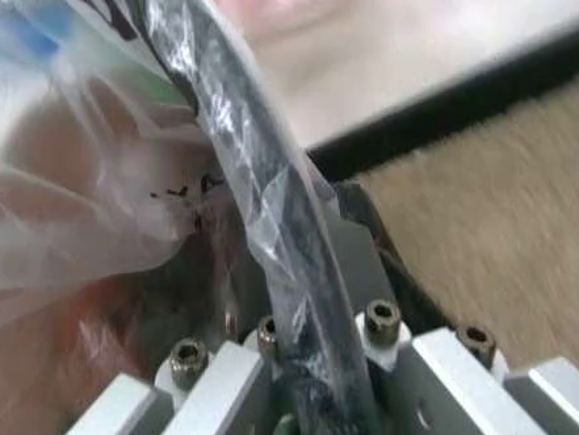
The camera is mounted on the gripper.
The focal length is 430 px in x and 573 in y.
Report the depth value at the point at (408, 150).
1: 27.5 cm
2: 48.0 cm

2

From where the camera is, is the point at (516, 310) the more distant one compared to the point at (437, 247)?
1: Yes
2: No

2

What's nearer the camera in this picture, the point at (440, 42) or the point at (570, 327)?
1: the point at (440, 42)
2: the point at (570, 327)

2

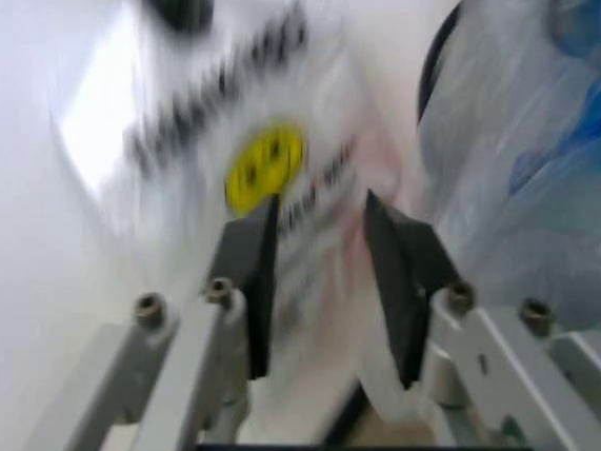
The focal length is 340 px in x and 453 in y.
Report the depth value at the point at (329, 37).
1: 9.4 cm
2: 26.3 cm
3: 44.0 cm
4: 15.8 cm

3

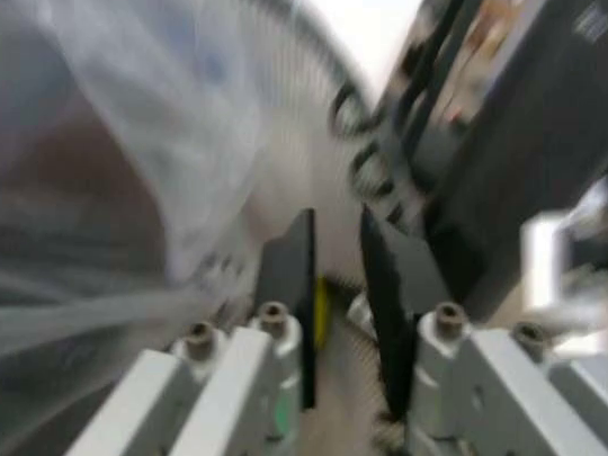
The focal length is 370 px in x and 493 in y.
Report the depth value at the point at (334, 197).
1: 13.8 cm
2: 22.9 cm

2

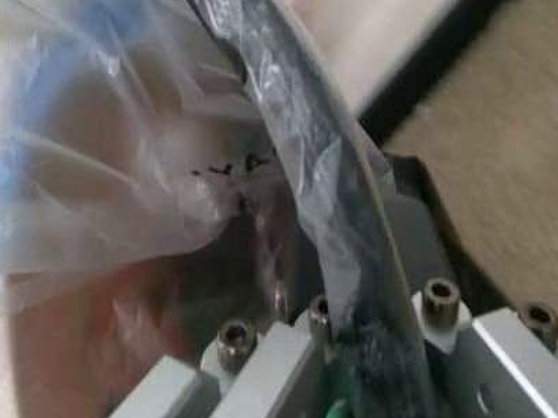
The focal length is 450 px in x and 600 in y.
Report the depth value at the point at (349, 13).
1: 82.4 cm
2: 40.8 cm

2

